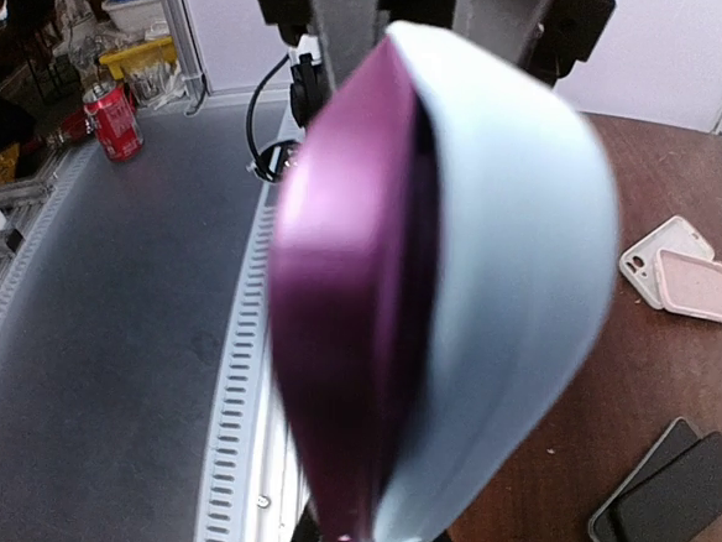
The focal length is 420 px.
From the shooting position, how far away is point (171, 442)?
0.315 meters

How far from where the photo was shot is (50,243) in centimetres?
46.9

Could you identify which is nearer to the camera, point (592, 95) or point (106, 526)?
point (106, 526)

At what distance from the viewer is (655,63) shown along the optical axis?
0.547m

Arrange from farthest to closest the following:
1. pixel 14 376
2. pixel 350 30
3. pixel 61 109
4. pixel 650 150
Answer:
pixel 61 109, pixel 650 150, pixel 14 376, pixel 350 30

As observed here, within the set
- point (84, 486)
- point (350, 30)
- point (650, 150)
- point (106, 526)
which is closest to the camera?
point (350, 30)

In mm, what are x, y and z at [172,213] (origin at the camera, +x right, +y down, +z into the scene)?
(-233, -71, 480)

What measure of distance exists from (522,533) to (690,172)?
580mm

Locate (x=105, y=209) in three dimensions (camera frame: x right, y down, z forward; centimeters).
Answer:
(-34.8, -8.4, 49.6)

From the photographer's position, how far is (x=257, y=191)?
492 mm

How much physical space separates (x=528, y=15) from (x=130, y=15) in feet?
2.978

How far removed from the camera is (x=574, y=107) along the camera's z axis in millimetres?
638

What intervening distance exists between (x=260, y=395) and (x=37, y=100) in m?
3.862

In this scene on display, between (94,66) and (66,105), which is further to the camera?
(66,105)

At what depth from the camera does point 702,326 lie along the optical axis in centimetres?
35.0

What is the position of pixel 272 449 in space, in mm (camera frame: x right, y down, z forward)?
(-72, 144, 312)

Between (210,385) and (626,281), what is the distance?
43.2 centimetres

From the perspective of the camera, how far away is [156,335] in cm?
37.9

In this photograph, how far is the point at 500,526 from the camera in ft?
0.873

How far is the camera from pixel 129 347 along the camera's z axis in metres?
0.372

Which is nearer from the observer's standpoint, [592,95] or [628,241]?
[628,241]

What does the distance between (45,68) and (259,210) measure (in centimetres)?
375.3

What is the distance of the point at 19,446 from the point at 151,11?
0.771 m
